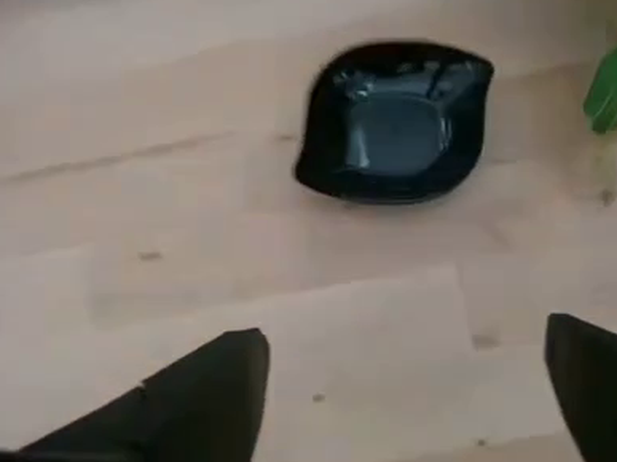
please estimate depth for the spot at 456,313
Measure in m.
0.26 m
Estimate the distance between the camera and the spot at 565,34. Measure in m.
0.27 m
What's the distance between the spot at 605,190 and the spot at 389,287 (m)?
0.13 m
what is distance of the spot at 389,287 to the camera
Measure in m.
0.27 m
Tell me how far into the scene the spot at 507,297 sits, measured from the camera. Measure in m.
0.26 m
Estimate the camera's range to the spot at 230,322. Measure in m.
0.28 m
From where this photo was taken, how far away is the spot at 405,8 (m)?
0.29 m
